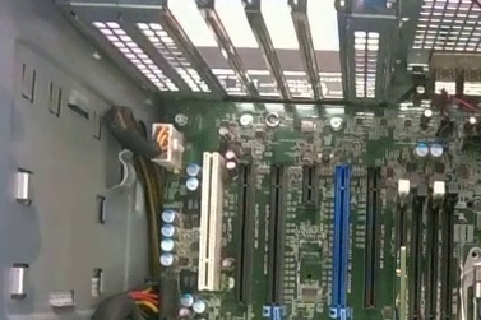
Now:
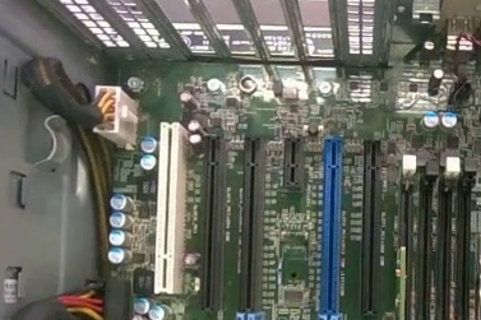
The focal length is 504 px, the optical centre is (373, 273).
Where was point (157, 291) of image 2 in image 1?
[200, 288]
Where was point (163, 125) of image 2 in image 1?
[206, 154]
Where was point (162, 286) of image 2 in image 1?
[204, 284]
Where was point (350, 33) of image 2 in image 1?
[356, 80]
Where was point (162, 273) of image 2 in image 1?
[204, 274]
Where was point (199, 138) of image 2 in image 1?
[234, 164]
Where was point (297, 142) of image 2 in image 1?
[313, 167]
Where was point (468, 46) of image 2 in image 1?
[452, 91]
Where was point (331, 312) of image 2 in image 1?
[340, 306]
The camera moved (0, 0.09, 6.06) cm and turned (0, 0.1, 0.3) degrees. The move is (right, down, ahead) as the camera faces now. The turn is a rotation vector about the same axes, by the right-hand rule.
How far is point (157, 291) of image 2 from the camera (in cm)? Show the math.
Match in image 1: (200, 288)
Lens distortion: small
Corrected for the turn = (200, 288) rotated by (0, -0.1, -0.3) degrees = (199, 289)
Parallax in x = 199 − 157 = 42 px
Pixels from centre = 199 − 373 = -174 px
Depth = (focal length × move right − pixels from centre × move ahead) ÷ parallax = (504 × 0 − (-174) × 6.06) ÷ 42 = (0 − (-1054.44)) ÷ 42 = 1054.44 ÷ 42 = 25.1 cm
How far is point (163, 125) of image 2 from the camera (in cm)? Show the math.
Match in image 1: (206, 154)
Lens distortion: small
Corrected for the turn = (206, 154) rotated by (0, -0.1, -0.3) degrees = (204, 155)
Parallax in x = 204 − 163 = 41 px
Pixels from centre = 204 − 373 = -169 px
Depth = (focal length × move right − pixels from centre × move ahead) ÷ parallax = (504 × 0 − (-169) × 6.06) ÷ 41 = (0 − (-1024.14)) ÷ 41 = 1024.14 ÷ 41 = 25.0 cm
